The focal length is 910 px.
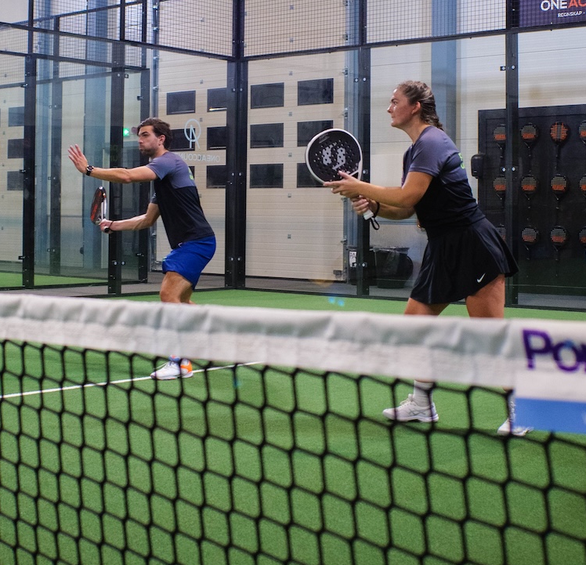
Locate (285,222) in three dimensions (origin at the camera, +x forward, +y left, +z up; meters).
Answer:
(11.86, 0.10, 0.79)

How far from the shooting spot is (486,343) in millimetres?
1510

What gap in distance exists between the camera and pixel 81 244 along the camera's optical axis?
1190cm

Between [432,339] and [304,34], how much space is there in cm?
1028

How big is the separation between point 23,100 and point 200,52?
2315 millimetres

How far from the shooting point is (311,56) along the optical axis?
11463mm

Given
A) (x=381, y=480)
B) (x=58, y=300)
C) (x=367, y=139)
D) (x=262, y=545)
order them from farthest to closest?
(x=367, y=139) → (x=381, y=480) → (x=262, y=545) → (x=58, y=300)

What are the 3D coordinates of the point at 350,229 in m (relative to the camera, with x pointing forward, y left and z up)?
(11.43, -0.72, 0.66)

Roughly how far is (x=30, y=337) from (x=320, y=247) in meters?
9.73

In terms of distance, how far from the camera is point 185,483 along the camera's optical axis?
3.41m

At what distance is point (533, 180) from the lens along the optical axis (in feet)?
32.9

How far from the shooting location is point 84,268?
11.9m

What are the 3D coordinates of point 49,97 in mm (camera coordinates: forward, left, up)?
(11446, 3082, 2343)

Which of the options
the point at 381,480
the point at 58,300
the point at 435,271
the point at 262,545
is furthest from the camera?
the point at 435,271

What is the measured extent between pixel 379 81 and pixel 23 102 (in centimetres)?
438

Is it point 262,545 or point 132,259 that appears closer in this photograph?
point 262,545

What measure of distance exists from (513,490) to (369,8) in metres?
8.46

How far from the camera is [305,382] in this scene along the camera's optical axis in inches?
223

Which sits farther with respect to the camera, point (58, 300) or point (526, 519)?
point (526, 519)

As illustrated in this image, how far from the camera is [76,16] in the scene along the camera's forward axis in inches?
528

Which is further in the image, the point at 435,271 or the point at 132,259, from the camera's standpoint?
the point at 132,259

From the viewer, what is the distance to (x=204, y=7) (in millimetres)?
11537

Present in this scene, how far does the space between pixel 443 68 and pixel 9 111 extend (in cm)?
536
